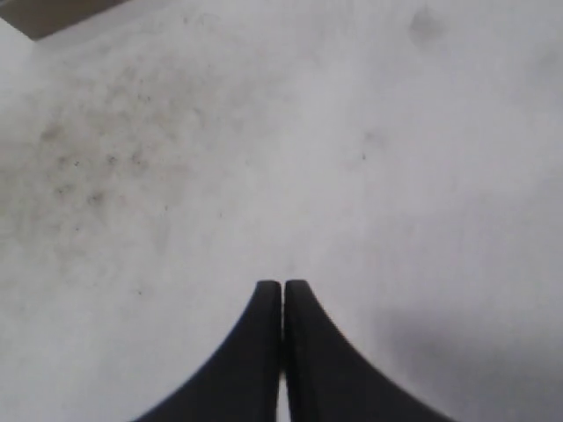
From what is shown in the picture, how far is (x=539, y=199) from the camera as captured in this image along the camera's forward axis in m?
0.162

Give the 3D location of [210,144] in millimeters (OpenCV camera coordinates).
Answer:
(-41, -27, 242)

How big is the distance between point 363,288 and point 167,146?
145 millimetres

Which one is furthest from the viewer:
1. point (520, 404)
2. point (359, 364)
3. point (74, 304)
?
point (74, 304)

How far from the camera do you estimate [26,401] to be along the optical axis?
0.216m

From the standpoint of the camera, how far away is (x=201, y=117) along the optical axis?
0.254 meters

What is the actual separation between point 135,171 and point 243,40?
0.340 ft

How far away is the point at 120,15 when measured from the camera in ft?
1.099

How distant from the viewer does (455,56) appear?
20.0cm

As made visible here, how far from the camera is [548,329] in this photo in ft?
0.475

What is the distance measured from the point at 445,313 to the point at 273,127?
0.123 meters

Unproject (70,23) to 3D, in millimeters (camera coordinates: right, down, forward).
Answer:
(-177, -141, 362)

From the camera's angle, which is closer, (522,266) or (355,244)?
(522,266)

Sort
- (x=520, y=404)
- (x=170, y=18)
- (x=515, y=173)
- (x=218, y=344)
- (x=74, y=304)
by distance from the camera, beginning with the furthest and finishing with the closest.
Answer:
(x=170, y=18) > (x=74, y=304) > (x=218, y=344) > (x=515, y=173) > (x=520, y=404)

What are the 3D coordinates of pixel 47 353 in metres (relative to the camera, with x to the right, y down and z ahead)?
(-0.122, 0.084, 0.224)

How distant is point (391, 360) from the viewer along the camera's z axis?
16.0cm

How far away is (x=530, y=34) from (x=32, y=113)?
330 mm

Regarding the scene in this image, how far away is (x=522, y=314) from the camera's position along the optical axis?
0.491 feet

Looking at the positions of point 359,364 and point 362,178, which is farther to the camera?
point 362,178

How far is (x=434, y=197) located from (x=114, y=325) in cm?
16.4

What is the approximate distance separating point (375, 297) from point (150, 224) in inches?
5.05

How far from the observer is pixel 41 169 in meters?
0.295

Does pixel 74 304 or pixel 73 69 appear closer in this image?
pixel 74 304
